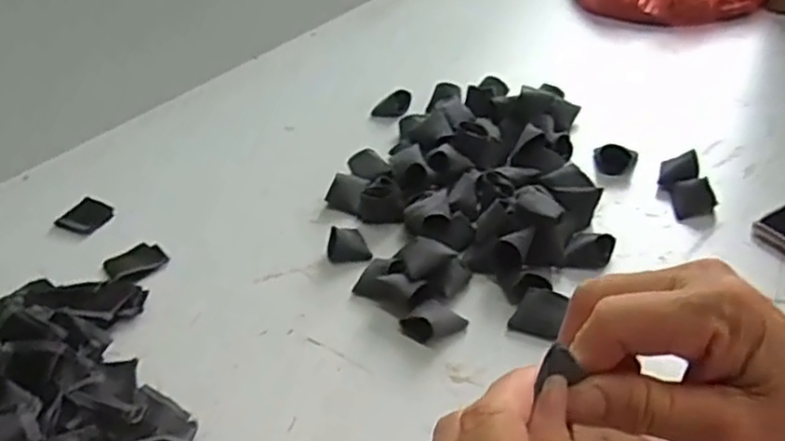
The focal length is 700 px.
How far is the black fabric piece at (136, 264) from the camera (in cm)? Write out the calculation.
Edges: (108, 277), (163, 250)
Physical size ≈ 6.0 cm
Size in the image = sqrt((163 - 108)^2 + (277 - 250)^2) = 61 px
Depth = focal length * physical size / size in the image = 700 * 6.0 / 61 = 68.9 cm
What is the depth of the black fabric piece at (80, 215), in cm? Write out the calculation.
Edges: (54, 223), (113, 209)
Physical size ≈ 6.6 cm
Size in the image = sqrt((113 - 54)^2 + (223 - 209)^2) = 61 px
Depth = focal length * physical size / size in the image = 700 * 6.6 / 61 = 75.7 cm
